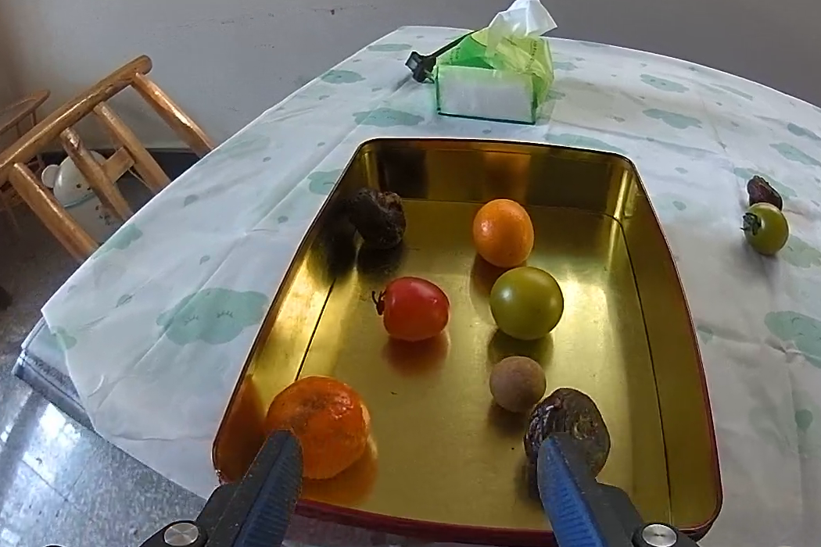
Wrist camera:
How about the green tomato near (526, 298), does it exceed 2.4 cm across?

yes

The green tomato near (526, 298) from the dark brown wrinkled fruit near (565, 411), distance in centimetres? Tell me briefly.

Straight-line distance, the green tomato near (526, 298) to the dark brown wrinkled fruit near (565, 411): 6.3 cm.

